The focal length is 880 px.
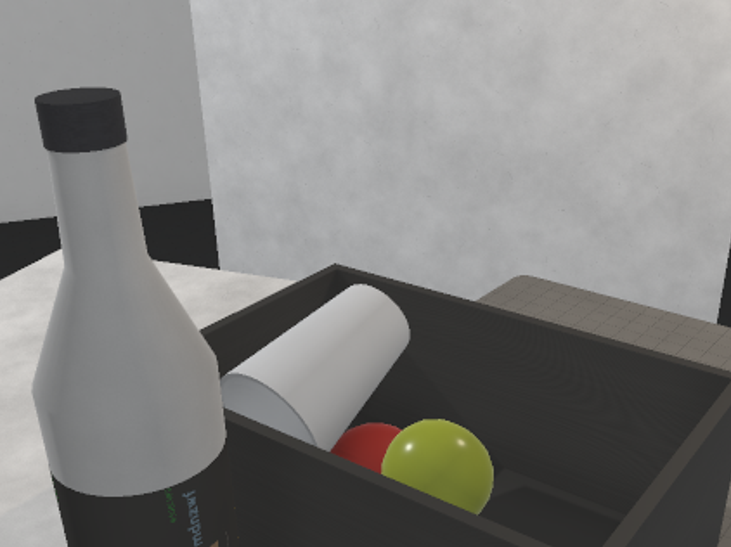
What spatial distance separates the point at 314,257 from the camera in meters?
1.321

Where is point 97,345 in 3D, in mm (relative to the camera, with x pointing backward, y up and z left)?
(-336, -28, 102)

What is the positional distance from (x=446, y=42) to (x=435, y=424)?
76.0 cm

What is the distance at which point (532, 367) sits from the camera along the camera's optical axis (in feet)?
1.849

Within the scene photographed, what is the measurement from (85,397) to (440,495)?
7.64 inches

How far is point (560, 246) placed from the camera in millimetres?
1165

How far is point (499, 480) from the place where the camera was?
23.34 inches

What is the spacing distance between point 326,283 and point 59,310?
0.308 meters

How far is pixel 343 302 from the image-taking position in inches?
21.56

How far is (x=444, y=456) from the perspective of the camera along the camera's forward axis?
0.449 metres

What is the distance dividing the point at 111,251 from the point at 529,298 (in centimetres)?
60.0

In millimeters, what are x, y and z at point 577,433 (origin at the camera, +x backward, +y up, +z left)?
(-558, -103, -137)

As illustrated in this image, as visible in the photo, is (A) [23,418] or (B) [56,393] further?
(A) [23,418]

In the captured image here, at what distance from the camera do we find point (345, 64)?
1.190 m

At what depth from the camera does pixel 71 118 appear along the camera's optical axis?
315mm

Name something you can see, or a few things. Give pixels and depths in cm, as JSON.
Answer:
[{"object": "cup", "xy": [321, 367], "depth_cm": 50.3}, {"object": "bottle", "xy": [137, 450], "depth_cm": 34.3}]
